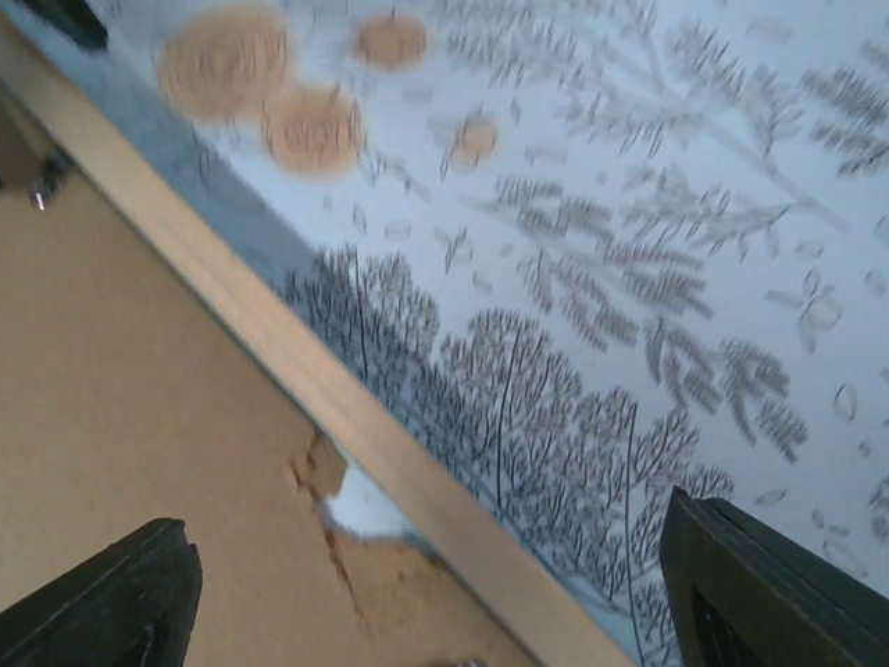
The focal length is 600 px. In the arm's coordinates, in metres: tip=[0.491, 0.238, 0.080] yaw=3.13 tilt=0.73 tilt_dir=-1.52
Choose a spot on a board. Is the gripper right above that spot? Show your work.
Board: at (379, 418)
Where the gripper would land: (442, 538)
Offset right in the image ≈ -0.014 m
Offset up in the image ≈ 0.028 m
Image right, in the arm's axes = (cos(yaw), sin(yaw)) = (cos(3.13), sin(3.13)) = (-1.000, 0.012)
Image up, in the arm's axes = (-sin(yaw), cos(yaw)) = (-0.012, -1.000)
Move = offset right × image right + offset up × image up = -0.014 × (-1.000, 0.012) + 0.028 × (-0.012, -1.000) = (0.014, -0.028) m
Target = tip + move = (0.491, 0.238) + (0.014, -0.028) = (0.505, 0.210) m
Distance to move = √(0.014² + (-0.028)²) = 0.031 m
Lined up (within 0.02 m)? 0.031 ≥ 0.02, so no
